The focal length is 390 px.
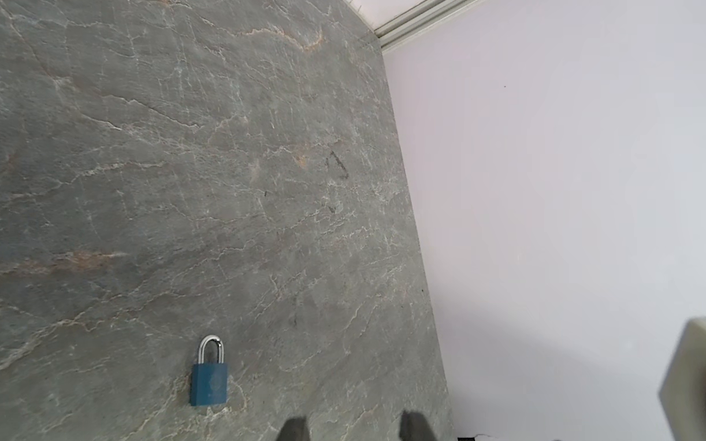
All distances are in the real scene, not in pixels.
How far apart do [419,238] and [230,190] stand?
1.471 feet

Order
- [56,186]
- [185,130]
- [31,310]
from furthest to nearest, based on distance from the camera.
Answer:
[185,130]
[56,186]
[31,310]

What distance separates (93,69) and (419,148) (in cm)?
56.1

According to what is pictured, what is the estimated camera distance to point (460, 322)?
67.6cm

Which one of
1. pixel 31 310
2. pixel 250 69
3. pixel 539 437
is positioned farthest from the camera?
pixel 539 437

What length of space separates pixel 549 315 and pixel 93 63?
0.651 meters

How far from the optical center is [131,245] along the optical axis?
245mm

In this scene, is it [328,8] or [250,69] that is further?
[328,8]

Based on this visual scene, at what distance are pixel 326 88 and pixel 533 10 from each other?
0.408m

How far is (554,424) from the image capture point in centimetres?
61.2

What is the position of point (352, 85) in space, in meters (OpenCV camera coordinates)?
(0.000, -0.191, 0.589)

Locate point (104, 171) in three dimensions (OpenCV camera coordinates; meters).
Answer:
(-0.155, -0.028, 0.241)

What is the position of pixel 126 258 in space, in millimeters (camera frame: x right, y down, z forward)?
(-141, 22, 240)

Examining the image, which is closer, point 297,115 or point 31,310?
point 31,310

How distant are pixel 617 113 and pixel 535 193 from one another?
158 millimetres

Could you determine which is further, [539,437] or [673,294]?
[539,437]

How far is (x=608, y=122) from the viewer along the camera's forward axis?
1.975 ft

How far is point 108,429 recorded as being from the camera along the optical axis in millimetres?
211

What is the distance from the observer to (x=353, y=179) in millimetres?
521

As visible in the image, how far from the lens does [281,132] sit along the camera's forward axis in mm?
407

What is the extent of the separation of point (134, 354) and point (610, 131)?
67.1 cm

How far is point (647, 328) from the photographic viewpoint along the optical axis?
565 mm

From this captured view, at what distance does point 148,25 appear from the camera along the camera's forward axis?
11.61 inches
